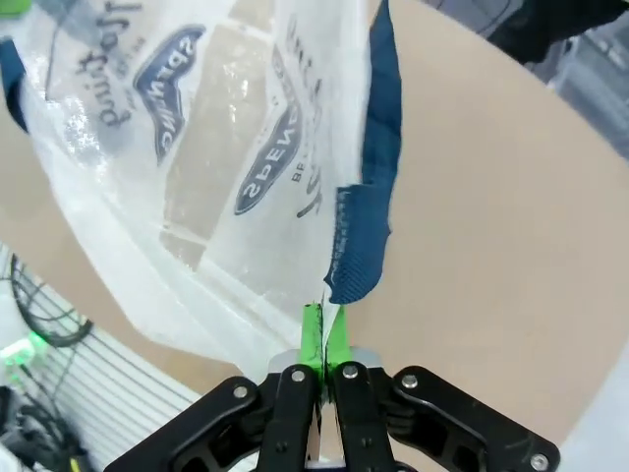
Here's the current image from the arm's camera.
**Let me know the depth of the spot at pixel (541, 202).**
Depth: 406 millimeters.

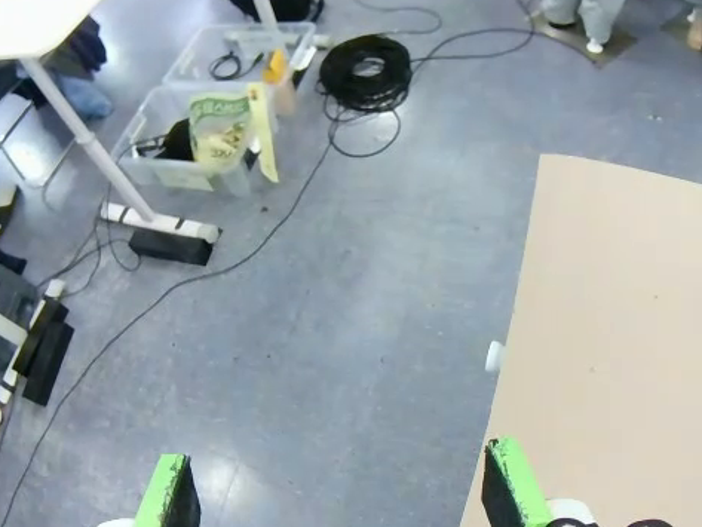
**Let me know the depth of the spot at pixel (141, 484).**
Depth: 1404 millimeters.

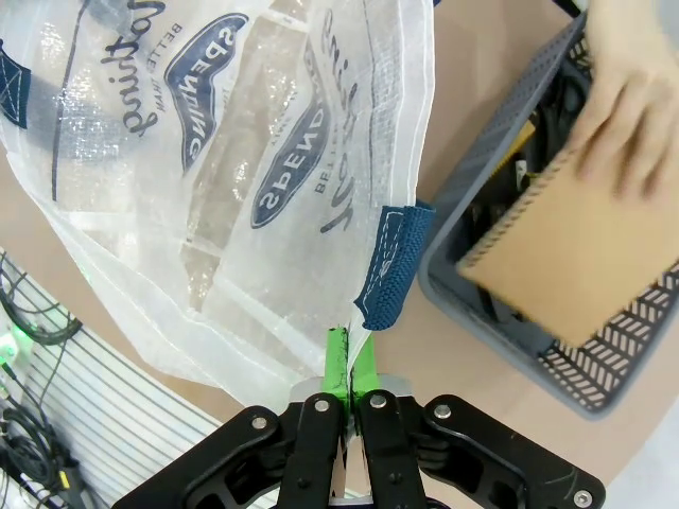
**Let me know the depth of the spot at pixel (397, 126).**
Depth: 128 millimeters.

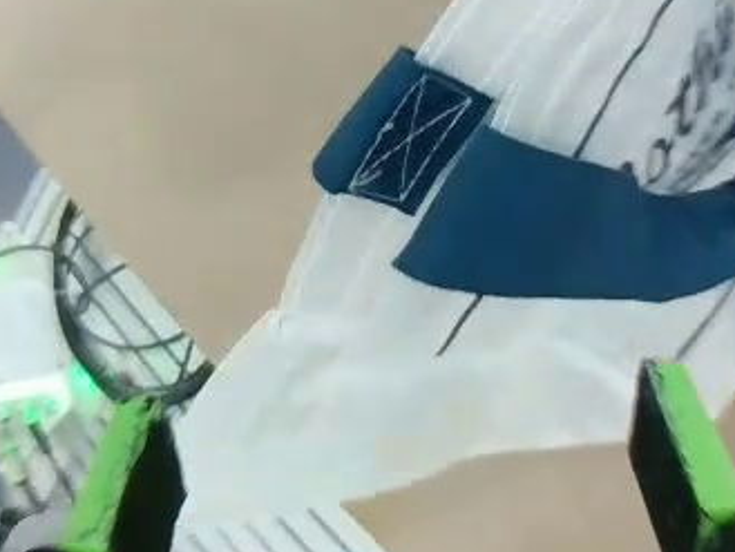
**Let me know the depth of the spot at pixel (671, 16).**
Depth: 204 millimeters.

